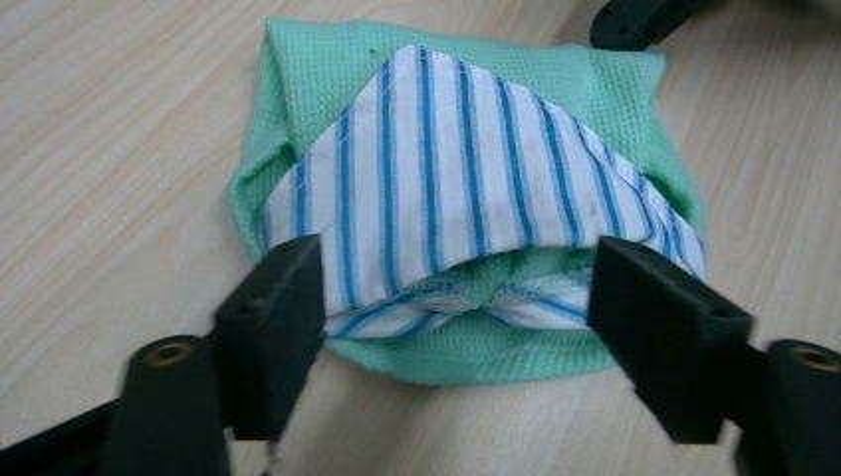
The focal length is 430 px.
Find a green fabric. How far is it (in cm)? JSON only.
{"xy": [322, 60], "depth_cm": 15.6}
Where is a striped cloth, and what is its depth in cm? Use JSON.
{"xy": [453, 173], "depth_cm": 13.6}
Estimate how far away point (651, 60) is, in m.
0.172
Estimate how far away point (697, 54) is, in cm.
21.3
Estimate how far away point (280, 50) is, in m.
0.157
